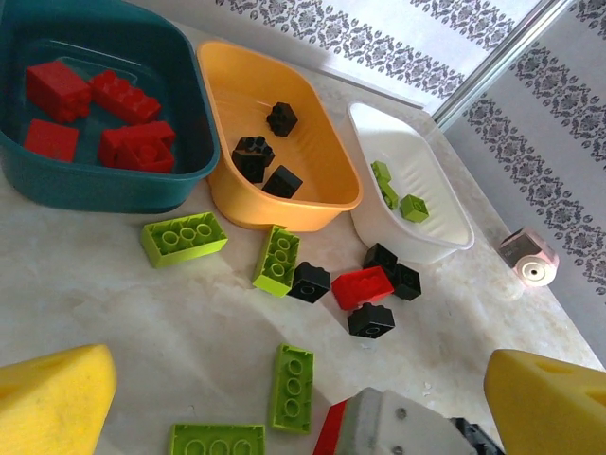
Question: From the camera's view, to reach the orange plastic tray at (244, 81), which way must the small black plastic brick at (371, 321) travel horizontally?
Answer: left

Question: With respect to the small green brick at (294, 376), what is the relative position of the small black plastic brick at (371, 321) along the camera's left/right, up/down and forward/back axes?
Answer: right 0.072 m / up 0.032 m / forward 0.048 m

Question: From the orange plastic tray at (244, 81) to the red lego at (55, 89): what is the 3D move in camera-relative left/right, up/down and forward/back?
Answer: left 0.137 m / down 0.076 m / back 0.172 m

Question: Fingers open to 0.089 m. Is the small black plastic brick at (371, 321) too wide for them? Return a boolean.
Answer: false

